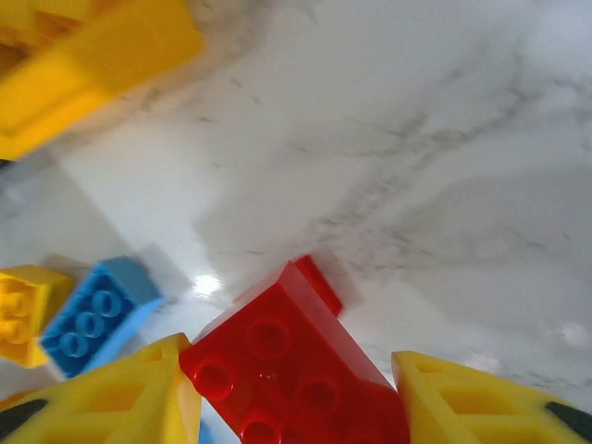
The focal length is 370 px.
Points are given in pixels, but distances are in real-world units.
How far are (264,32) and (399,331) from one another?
0.496 ft

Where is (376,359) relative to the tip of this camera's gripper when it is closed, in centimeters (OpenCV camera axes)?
(3.6, 2.5, 7.3)

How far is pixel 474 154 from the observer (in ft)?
0.49

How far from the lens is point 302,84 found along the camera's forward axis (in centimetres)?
16.7

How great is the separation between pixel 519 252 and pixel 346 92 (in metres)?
0.10

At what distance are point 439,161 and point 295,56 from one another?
0.264 ft

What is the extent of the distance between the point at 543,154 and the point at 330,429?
0.13 meters

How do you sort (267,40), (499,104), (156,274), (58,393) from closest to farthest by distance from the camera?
1. (58,393)
2. (499,104)
3. (267,40)
4. (156,274)

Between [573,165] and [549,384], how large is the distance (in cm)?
8.9

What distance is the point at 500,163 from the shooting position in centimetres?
14.7

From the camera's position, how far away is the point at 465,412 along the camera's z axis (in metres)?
0.07

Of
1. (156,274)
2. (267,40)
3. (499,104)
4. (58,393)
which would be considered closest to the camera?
(58,393)

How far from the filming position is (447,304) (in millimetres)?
156

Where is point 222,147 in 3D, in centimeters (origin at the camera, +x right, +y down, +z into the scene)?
(-3.6, -3.8, 18.0)

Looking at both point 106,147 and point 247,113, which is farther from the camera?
point 106,147

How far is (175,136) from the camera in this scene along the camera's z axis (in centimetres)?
18.7

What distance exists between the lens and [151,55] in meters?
0.15

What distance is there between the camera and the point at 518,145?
0.14m

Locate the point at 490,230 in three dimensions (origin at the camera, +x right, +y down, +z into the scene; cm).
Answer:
(8.1, 0.2, 15.0)

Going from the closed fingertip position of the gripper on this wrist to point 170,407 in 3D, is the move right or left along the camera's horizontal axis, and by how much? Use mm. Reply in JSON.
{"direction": "left", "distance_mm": 24}

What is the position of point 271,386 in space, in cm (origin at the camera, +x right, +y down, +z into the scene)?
(-0.5, 3.3, 7.4)

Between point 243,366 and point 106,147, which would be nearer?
point 243,366

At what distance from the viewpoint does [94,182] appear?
7.97 inches

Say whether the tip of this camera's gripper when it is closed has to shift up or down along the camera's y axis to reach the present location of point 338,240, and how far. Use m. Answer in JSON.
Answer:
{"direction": "up", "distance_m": 0.029}

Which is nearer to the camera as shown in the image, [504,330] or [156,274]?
[504,330]

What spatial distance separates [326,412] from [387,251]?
0.10m

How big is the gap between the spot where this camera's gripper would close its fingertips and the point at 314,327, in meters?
0.03
